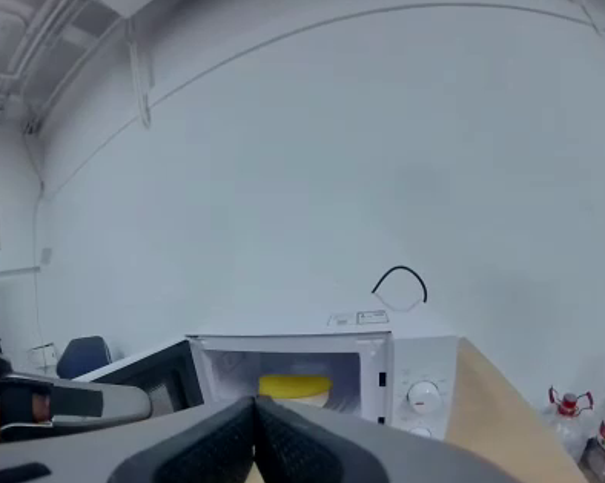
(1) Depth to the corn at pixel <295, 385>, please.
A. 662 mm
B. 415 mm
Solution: B. 415 mm
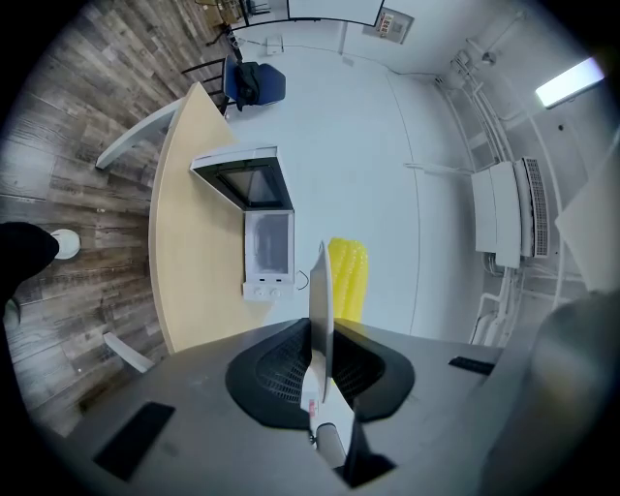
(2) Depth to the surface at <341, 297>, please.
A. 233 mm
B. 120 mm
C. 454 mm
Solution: B. 120 mm
